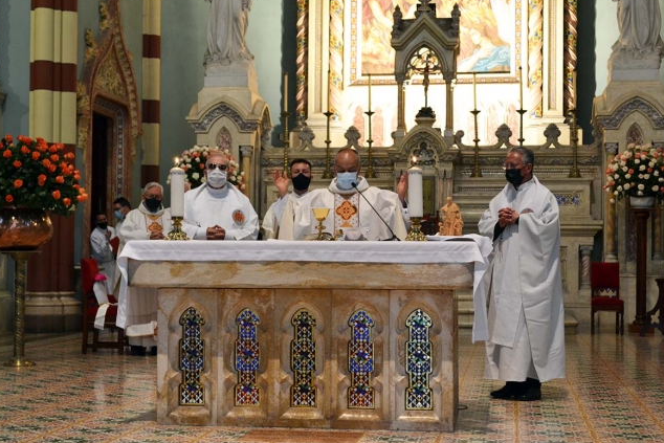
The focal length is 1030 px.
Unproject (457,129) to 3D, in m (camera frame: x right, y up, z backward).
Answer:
(2.02, 1.49, -16.66)

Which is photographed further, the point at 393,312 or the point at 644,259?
the point at 644,259

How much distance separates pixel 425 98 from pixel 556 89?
2.81 meters

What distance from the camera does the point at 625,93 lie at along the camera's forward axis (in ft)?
44.2

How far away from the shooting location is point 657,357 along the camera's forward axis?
1012 centimetres

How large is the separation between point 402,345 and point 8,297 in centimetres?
743

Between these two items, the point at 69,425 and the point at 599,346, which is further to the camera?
the point at 599,346

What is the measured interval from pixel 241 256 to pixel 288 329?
54cm

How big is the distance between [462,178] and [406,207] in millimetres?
6542

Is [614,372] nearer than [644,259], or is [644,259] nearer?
[614,372]

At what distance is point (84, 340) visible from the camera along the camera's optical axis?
34.0 ft

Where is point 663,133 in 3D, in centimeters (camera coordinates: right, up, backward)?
(430, 114, -1339)

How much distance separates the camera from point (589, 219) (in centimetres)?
1345

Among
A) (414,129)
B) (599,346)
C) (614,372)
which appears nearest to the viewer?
(614,372)

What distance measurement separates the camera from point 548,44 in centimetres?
1663

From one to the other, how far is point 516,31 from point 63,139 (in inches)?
313

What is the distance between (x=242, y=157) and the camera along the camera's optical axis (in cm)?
1416

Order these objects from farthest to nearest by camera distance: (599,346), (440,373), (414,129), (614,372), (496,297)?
(414,129) > (599,346) > (614,372) > (496,297) > (440,373)

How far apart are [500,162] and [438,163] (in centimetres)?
98

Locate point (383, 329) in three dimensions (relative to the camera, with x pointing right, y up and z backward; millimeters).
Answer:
(310, -645, -6165)

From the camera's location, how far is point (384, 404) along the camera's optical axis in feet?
20.1

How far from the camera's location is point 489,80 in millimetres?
16819

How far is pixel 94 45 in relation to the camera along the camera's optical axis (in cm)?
1355
